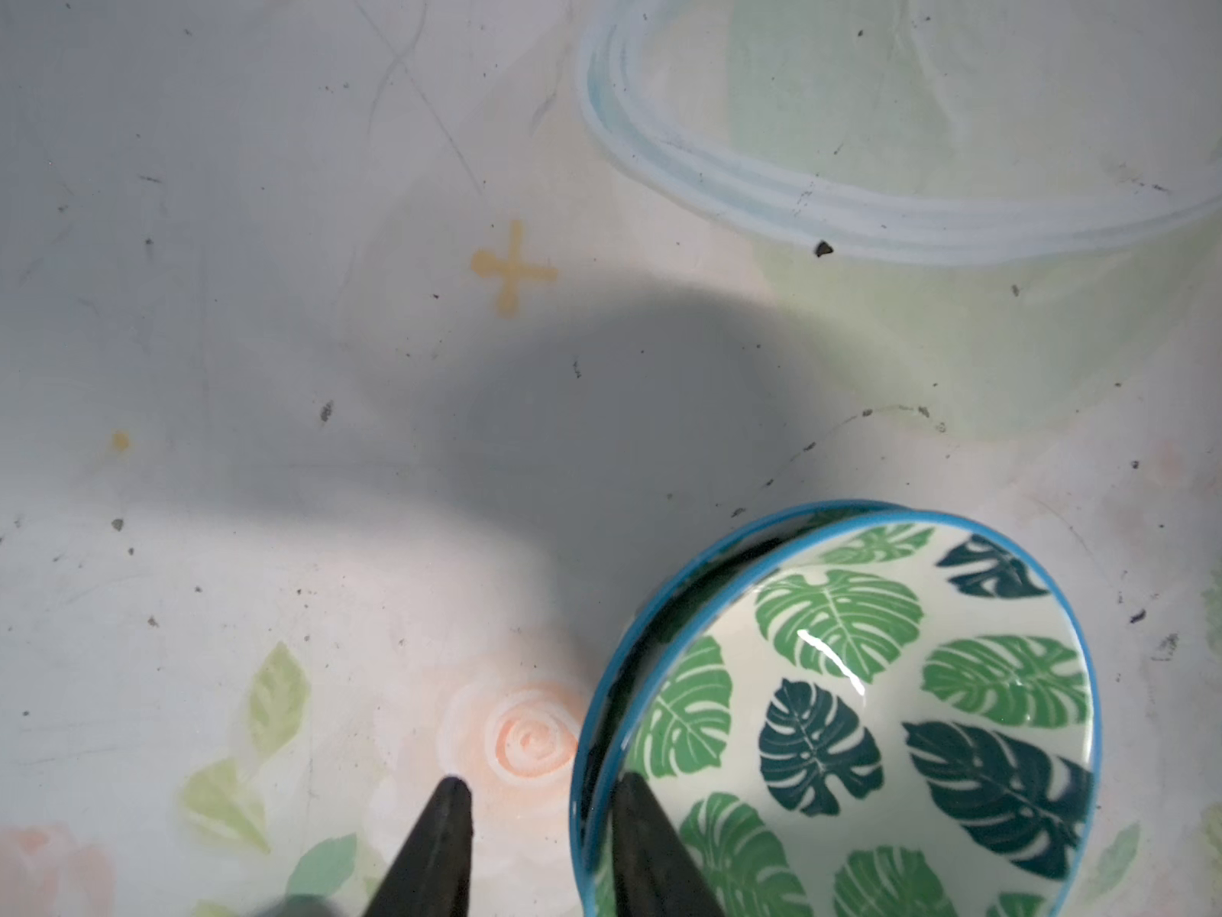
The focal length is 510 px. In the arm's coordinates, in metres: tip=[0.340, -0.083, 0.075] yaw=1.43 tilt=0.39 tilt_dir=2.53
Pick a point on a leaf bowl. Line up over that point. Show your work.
Leaf bowl: at (859, 730)
Where the gripper would land: (505, 634)
Error right in the picture ≈ 0.098 m
Error up in the picture ≈ -0.020 m
Picture right, in the arm's axes = (cos(yaw), sin(yaw)) = (cos(1.43), sin(1.43)) = (0.140, 0.990)
Picture up, in the arm's axes = (-sin(yaw), cos(yaw)) = (-0.990, 0.140)
Move = error right · picture right + error up · picture up = 0.098 · (0.140, 0.990) + (-0.020) · (-0.990, 0.140) = (0.034, 0.094) m
New position = tip + move = (0.340, -0.083) + (0.034, 0.094) = (0.374, 0.011) m
Distance to move = √(0.034² + 0.094²) = 0.100 m
Already lined up (within 0.02 m)? 0.100 ≥ 0.02, so no
